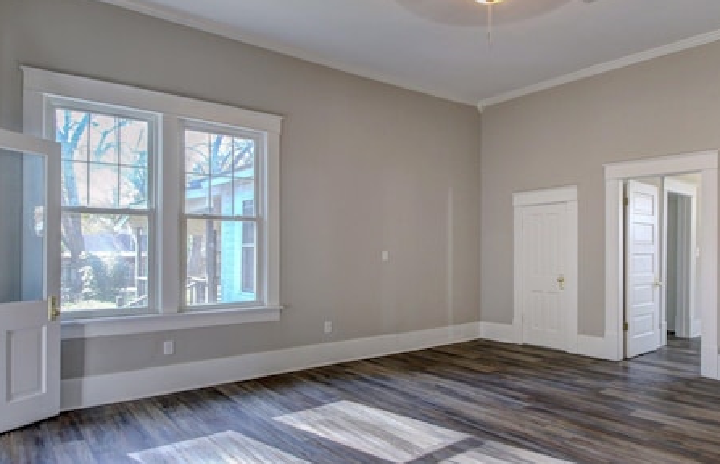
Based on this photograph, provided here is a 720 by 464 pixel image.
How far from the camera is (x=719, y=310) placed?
4.48 metres

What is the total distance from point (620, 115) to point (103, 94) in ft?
16.6

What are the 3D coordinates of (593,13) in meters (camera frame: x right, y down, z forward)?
(2.04, -1.89, 4.24)

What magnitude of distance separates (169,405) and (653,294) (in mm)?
5455

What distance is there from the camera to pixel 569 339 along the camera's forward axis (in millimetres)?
5804

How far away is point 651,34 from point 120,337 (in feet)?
18.1

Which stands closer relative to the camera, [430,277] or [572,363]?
[572,363]

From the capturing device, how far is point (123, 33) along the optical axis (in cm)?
436

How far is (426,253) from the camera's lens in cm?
631

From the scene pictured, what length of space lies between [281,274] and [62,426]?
7.17 ft

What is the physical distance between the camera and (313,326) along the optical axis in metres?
5.31

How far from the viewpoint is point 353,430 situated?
344cm

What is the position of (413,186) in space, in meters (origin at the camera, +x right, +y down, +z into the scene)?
(0.68, -0.57, 6.22)

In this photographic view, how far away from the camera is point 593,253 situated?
5.60 meters

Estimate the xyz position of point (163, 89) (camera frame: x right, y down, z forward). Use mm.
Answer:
(-1696, -1236, 4521)

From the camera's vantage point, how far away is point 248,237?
501cm

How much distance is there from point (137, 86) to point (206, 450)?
3014 millimetres

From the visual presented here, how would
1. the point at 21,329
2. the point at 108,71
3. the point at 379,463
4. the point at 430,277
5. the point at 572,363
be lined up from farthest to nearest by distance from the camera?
1. the point at 430,277
2. the point at 572,363
3. the point at 108,71
4. the point at 21,329
5. the point at 379,463

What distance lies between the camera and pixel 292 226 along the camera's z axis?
520 cm

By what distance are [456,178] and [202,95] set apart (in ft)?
11.2

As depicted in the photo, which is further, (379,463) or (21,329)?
(21,329)

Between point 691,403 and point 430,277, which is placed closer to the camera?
point 691,403

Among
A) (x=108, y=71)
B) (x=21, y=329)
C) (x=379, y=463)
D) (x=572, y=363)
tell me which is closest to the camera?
(x=379, y=463)
